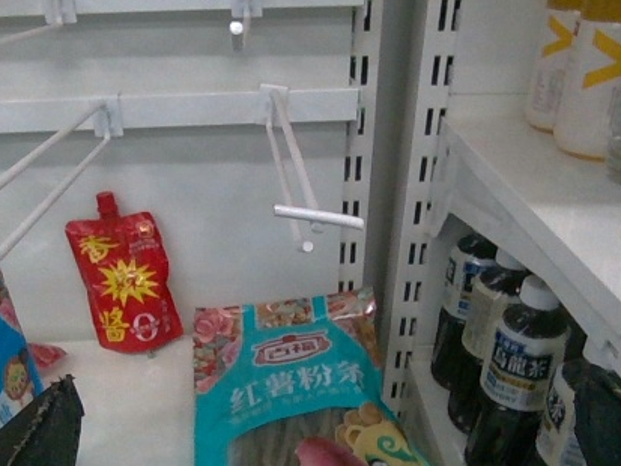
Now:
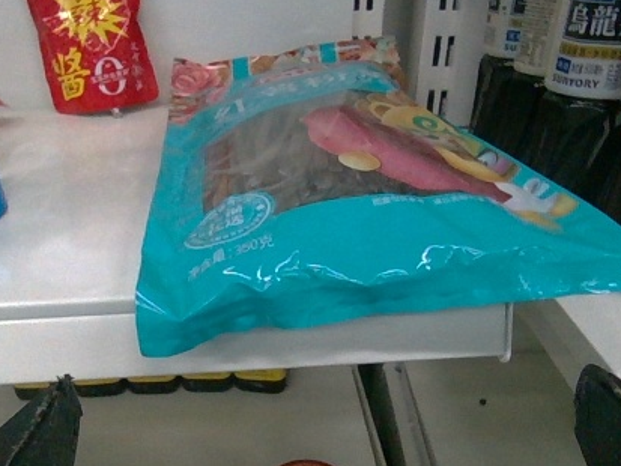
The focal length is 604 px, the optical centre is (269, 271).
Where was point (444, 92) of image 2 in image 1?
[413, 319]
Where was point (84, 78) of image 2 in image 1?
[125, 329]
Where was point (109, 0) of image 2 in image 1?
[144, 270]
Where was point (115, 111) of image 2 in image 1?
[149, 352]
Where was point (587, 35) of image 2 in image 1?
[506, 369]
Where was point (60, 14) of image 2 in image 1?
[106, 282]
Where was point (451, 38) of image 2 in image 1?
[419, 283]
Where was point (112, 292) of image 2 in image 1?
out of view
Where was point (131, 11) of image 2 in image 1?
[161, 277]
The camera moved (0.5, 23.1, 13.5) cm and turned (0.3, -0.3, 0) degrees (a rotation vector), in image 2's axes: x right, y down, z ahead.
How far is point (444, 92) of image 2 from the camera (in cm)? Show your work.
Same point in image 1: (413, 319)
Lens distortion: small
Corrected for the turn = (413, 319) rotated by (-0.3, 0.3, 0) degrees = (416, 322)
Parallax in y = 322 − 92 = 230 px
Pixels from centre = 322 − 271 = 51 px
Depth = (focal length × move down − pixels from centre × move ahead) / parallax = (604 × 23.1 − 51 × 13.5) / 230 = (13952.4 − 688.5) / 230 = 13263.9 / 230 = 57.7 cm
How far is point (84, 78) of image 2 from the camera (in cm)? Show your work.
Same point in image 1: (125, 329)
Lens distortion: small
Corrected for the turn = (125, 329) rotated by (-0.3, 0.3, 0) degrees = (128, 332)
Parallax in y = 332 − 78 = 254 px
Pixels from centre = 332 − 271 = 61 px
Depth = (focal length × move down − pixels from centre × move ahead) / parallax = (604 × 23.1 − 61 × 13.5) / 254 = (13952.4 − 823.5) / 254 = 13128.9 / 254 = 51.7 cm
